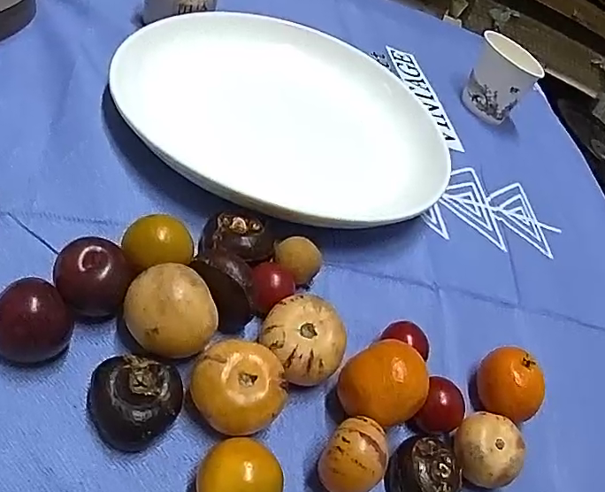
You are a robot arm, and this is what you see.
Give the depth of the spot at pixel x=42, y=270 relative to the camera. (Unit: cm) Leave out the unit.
27.0

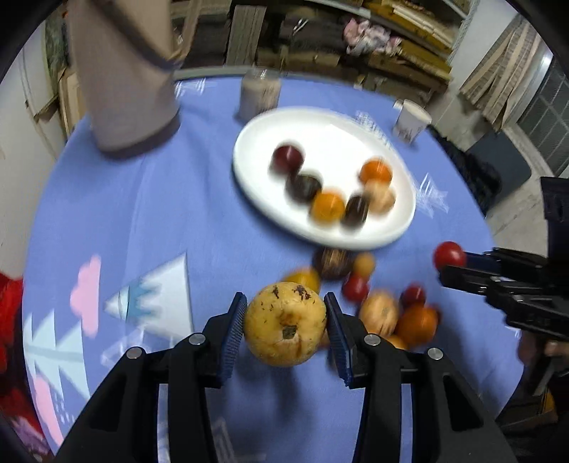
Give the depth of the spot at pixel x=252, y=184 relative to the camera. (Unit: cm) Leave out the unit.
22.3

